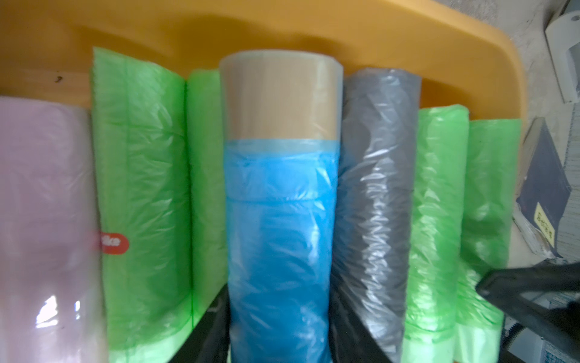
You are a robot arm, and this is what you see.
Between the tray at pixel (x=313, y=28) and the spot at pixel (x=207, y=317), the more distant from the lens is the tray at pixel (x=313, y=28).
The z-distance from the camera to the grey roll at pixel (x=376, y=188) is 8.5 centimeters.
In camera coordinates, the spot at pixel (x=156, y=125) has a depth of 8.9 centimeters.
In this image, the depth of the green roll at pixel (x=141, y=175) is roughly 8.8 centimeters.
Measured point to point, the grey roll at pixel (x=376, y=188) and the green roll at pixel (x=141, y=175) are 10.1 centimeters apart.
